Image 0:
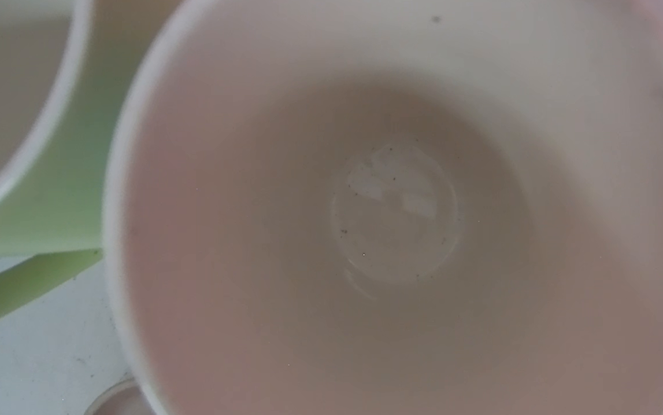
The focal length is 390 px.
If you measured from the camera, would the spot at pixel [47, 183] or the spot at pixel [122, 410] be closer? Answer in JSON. {"answer": "spot at pixel [47, 183]"}
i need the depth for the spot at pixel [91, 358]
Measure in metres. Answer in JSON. {"answer_m": 0.184}
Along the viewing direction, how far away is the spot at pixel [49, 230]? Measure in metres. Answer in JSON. {"answer_m": 0.085}
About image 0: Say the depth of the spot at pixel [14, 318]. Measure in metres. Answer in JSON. {"answer_m": 0.193}
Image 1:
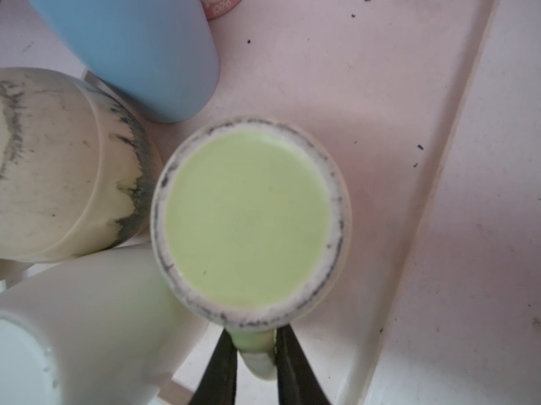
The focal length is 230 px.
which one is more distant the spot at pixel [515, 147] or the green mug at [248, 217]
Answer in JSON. {"answer": "spot at pixel [515, 147]"}
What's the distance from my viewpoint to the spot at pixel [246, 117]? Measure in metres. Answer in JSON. {"answer_m": 0.067}
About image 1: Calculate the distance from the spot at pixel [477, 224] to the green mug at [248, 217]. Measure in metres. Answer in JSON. {"answer_m": 0.173}
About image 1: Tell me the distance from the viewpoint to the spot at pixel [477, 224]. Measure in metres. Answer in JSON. {"answer_m": 0.162}
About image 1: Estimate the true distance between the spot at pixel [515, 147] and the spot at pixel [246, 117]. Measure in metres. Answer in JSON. {"answer_m": 0.196}
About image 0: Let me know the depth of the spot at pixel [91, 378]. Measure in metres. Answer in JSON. {"answer_m": 0.183}
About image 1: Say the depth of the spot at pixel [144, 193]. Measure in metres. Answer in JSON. {"answer_m": 0.130}
